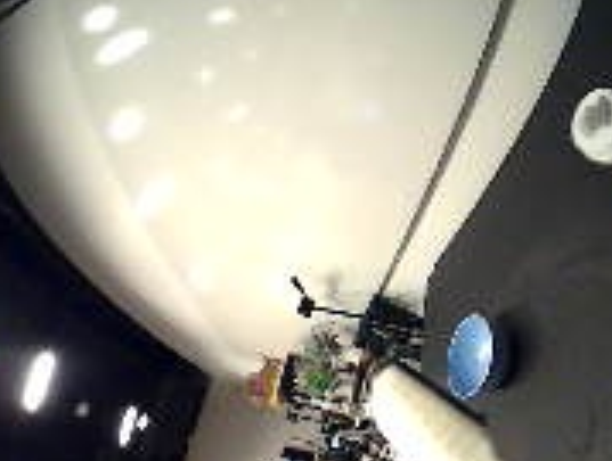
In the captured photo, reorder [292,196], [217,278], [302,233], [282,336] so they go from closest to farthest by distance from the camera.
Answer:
1. [292,196]
2. [302,233]
3. [217,278]
4. [282,336]

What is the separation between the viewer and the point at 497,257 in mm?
503

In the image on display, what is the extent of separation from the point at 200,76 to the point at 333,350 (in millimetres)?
1519

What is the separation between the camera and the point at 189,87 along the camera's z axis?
73.1 cm

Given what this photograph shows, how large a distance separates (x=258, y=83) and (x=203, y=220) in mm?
710

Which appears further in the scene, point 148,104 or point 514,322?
point 148,104

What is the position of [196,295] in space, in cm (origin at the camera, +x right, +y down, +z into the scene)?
(-85.6, 47.4, 194.4)

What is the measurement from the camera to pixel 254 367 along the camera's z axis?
11.649ft

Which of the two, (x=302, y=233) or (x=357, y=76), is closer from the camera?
(x=357, y=76)

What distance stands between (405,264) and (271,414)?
6.254 m

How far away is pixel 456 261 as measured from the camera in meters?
0.734

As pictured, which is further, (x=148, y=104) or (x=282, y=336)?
(x=282, y=336)

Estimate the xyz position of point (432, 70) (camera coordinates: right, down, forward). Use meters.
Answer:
(0.269, -0.377, 0.519)

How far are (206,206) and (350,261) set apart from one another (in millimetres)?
653

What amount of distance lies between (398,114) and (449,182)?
0.246 metres

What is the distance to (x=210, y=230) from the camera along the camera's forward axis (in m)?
1.242

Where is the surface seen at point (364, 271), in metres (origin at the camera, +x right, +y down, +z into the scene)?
(0.251, 0.174, 1.120)

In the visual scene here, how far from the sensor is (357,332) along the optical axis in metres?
1.505

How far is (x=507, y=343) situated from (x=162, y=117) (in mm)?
1129

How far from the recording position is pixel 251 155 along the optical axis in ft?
2.833

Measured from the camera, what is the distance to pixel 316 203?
92.9 cm

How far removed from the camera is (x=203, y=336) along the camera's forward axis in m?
2.944

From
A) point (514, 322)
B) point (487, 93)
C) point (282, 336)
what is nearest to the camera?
point (514, 322)
